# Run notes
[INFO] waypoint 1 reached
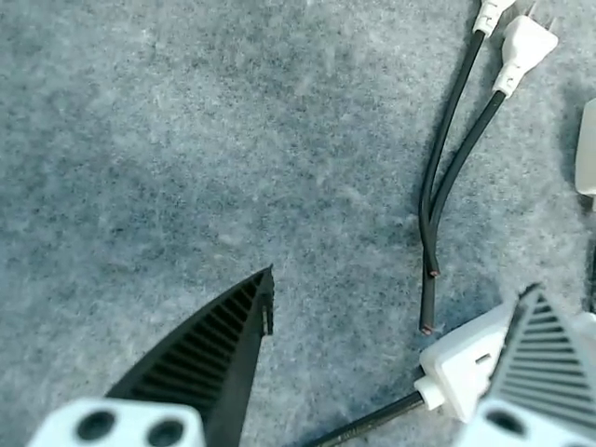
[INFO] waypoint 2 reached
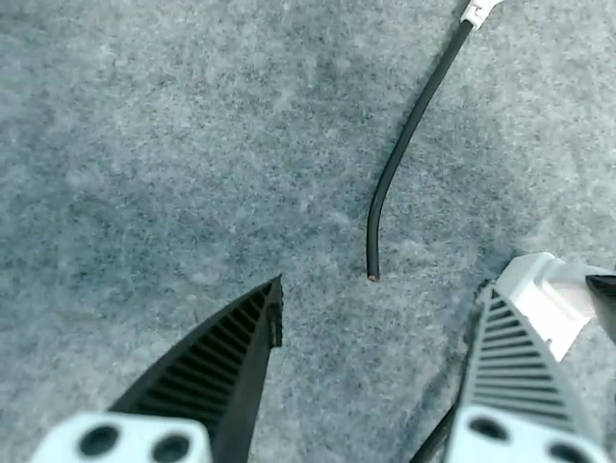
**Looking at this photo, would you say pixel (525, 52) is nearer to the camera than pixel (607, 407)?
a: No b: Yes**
a

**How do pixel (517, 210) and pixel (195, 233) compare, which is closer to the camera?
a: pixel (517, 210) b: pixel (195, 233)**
a

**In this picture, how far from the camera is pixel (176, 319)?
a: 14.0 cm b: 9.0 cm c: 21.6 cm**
c

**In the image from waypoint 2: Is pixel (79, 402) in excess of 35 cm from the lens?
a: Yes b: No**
b

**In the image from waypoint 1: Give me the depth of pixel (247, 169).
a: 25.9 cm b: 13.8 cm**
a

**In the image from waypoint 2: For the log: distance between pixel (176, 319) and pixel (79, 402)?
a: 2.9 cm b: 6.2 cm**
b

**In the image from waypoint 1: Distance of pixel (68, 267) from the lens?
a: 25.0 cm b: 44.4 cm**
a

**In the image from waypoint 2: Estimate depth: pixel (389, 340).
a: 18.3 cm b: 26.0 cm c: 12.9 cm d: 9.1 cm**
a

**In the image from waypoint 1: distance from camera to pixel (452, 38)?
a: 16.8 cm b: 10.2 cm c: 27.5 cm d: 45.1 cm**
c

